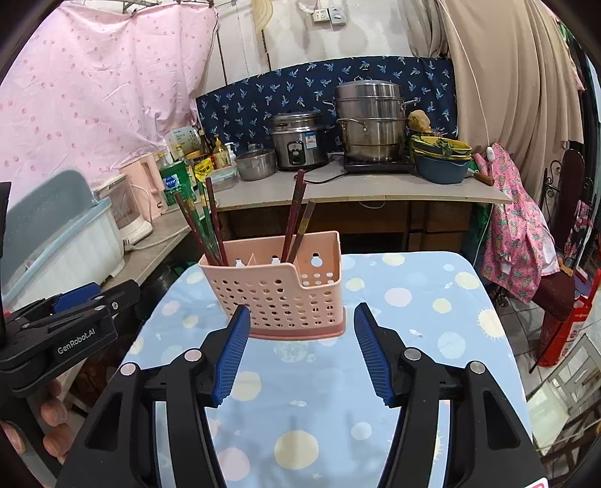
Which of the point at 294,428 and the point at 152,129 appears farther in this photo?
the point at 152,129

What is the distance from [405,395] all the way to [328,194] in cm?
70.0

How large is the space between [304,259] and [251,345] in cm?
15.9

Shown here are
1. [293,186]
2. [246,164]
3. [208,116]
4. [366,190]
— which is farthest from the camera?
[208,116]

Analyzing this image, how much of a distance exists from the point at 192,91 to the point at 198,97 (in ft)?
0.21

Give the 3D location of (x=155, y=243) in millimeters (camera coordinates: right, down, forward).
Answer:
(-410, -25, 559)

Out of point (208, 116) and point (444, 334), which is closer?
point (444, 334)

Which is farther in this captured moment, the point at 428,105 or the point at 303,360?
the point at 428,105

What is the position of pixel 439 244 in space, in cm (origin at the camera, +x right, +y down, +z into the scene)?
(56.2, -3.1, 83.8)

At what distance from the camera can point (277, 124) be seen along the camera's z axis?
89.3 centimetres

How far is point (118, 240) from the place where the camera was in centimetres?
45.8

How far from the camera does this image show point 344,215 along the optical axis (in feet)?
2.69

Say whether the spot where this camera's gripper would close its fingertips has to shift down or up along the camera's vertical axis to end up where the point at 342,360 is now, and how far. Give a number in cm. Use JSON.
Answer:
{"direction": "down", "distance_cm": 11.3}

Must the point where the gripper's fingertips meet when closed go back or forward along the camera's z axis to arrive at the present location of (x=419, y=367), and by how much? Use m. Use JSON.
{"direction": "back", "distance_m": 0.063}

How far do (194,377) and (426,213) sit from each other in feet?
2.92

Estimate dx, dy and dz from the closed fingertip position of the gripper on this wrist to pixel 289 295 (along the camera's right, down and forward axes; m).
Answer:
(-0.016, 0.017, 0.160)

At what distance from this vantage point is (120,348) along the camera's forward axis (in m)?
0.58

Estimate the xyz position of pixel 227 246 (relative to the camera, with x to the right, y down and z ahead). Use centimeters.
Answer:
(-11.2, -1.0, 33.6)

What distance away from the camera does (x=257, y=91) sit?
3.315 feet

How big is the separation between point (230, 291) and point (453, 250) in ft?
3.02

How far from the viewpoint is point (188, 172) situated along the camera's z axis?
983 mm

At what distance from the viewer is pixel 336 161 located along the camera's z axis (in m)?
1.05

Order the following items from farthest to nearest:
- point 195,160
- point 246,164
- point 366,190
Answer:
point 195,160 → point 246,164 → point 366,190

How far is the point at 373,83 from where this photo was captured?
2.079 ft

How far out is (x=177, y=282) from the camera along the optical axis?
1.692 feet

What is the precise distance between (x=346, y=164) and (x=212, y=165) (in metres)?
0.71

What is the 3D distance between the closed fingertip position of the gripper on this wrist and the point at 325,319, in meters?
0.20
